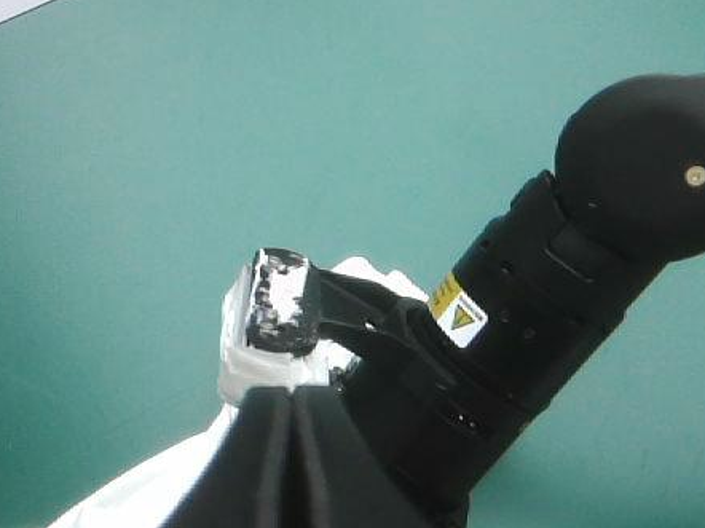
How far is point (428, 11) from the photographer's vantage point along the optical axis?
598mm

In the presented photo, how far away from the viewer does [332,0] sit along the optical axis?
0.597 meters

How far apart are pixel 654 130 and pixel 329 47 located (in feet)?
1.156

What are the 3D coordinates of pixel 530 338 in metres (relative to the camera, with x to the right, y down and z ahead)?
(0.066, 0.028, 0.302)

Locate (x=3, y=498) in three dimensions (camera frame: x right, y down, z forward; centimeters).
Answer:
(-19.2, 12.9, 42.8)

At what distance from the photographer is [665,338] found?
498 millimetres

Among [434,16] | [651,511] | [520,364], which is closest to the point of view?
[520,364]

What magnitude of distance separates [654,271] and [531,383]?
6.0cm

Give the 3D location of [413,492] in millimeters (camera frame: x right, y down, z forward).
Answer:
(24, 92, 328)

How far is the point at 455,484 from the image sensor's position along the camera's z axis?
1.071 ft

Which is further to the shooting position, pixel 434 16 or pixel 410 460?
pixel 434 16

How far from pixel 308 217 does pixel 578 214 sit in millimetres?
255

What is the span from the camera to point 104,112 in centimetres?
54.0

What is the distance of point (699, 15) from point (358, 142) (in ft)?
0.925

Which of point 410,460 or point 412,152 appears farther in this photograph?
point 412,152

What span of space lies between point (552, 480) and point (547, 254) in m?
0.207

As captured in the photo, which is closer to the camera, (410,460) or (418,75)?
(410,460)

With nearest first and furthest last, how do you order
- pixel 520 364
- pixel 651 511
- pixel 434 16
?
pixel 520 364
pixel 651 511
pixel 434 16

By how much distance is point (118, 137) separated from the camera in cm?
53.2

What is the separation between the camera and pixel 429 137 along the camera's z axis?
21.63 inches

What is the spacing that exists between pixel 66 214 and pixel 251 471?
0.454 metres

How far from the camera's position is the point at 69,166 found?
20.46 inches

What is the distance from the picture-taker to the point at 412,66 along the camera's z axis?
1.886 feet
